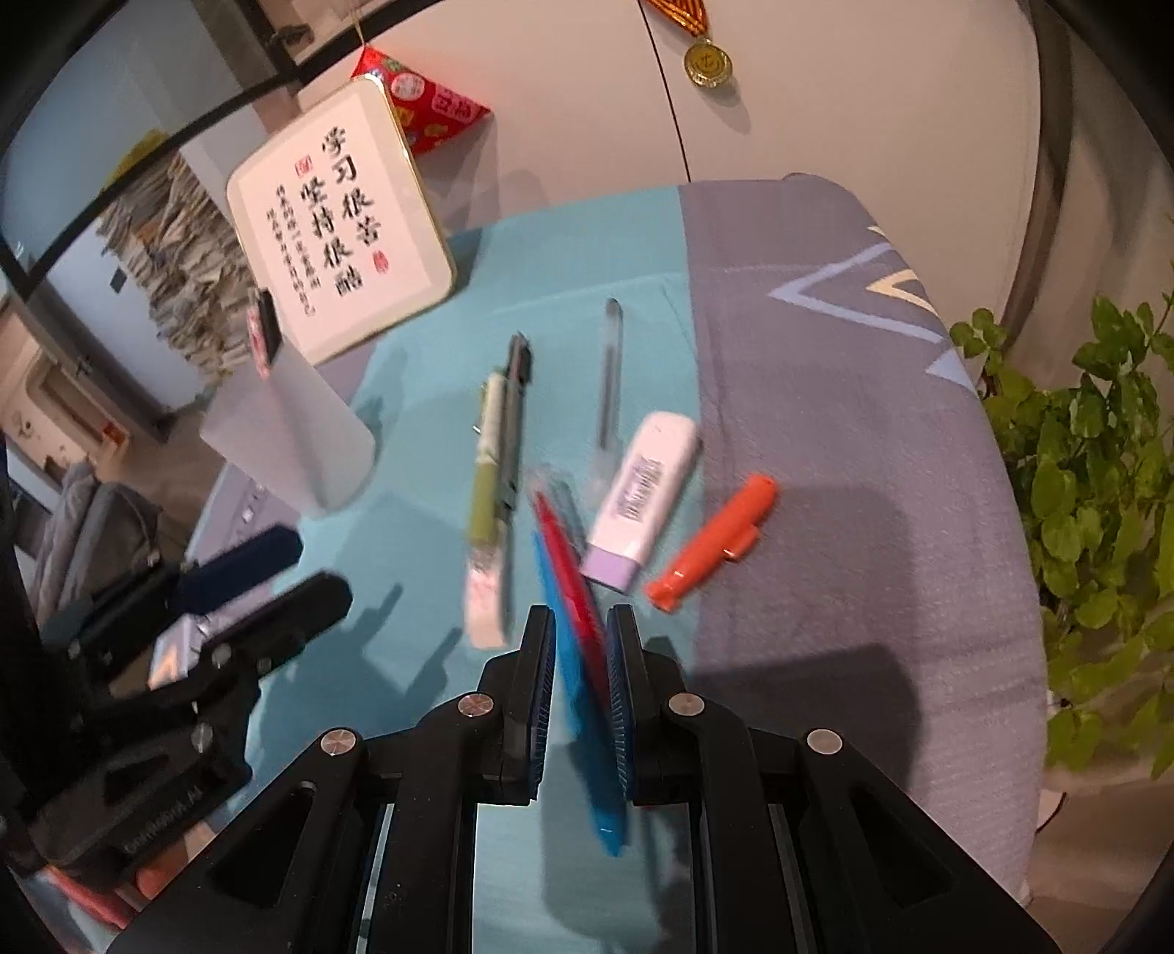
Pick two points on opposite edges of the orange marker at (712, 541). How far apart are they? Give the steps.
Actual size ≈ 1.7 cm
Edge pixels: (700, 530), (733, 560)
Size in the image = √((733 − 700)² + (560 − 530)²) = 45 px
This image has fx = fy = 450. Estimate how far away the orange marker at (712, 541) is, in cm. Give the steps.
Distance from the camera = focal length × actual size / size in the image = 450 × 1.7 / 45 = 17.0 cm
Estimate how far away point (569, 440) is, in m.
0.223
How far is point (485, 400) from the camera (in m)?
0.243
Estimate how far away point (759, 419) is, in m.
0.196
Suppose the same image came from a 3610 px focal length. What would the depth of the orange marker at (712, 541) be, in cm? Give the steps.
Distance from the camera = focal length × actual size / size in the image = 3610 × 1.7 / 45 = 136.4 cm
